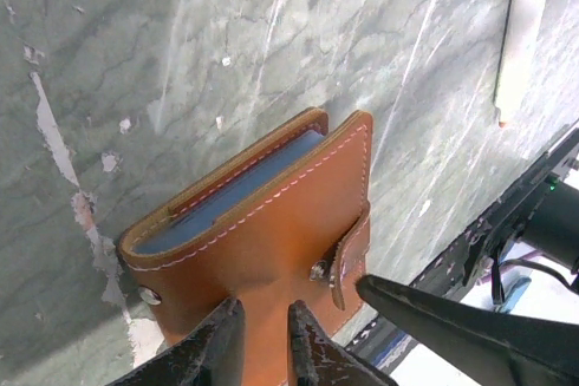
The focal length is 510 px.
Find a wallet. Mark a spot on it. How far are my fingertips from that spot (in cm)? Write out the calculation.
Where the fingertips would meet: pixel (263, 306), depth ~ 14.9 cm
Wallet: pixel (255, 237), depth ~ 13.5 cm
Ahead = object depth - fingertip depth = 13.5 - 14.9 = -1.4 cm
Right of the fingertips ~ -0.1 cm
Down from the fingertips ~ -2.0 cm
Distance = sqrt(ahead**2 + right**2 + down**2) = sqrt((-1.4)**2 + (-0.1)**2 + (-2.0)**2) = 2.4 cm
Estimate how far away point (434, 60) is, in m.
0.20
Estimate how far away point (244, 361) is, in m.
0.16
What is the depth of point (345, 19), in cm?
14.3
